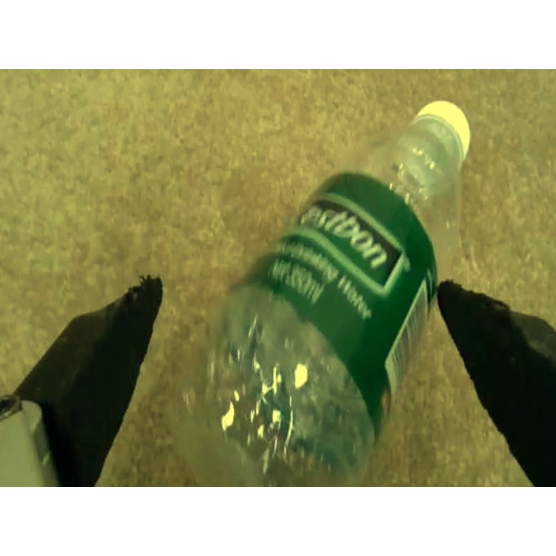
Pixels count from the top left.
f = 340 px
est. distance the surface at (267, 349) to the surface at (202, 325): 0.063 meters
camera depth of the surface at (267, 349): 0.096 meters
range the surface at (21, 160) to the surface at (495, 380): 0.217 meters
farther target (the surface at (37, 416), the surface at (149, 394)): the surface at (149, 394)
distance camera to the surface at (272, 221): 0.183 meters
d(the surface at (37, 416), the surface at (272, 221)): 0.133 meters
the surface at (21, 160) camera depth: 0.174 meters
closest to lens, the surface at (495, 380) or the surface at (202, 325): the surface at (495, 380)
